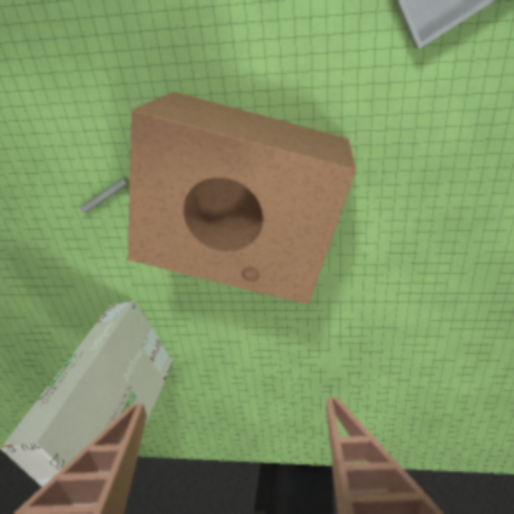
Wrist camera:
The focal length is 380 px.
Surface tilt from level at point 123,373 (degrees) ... 90
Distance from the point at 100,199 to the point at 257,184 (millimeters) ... 130
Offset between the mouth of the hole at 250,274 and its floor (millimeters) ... 3
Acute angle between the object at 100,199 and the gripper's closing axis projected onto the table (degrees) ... 31
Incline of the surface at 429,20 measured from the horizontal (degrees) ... 0
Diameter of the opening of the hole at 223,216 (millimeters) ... 41
